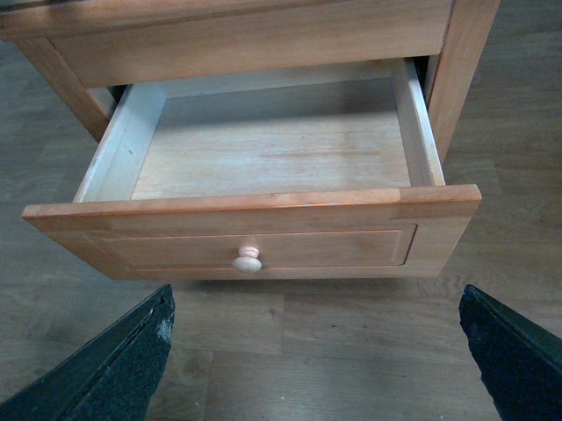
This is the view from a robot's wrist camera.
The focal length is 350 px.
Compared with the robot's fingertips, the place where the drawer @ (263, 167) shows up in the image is higher.
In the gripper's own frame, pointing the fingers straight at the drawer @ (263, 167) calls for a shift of 31 mm to the left and 96 mm down.
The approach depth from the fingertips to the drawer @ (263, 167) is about 326 mm.
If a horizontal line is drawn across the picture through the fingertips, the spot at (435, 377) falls below it.
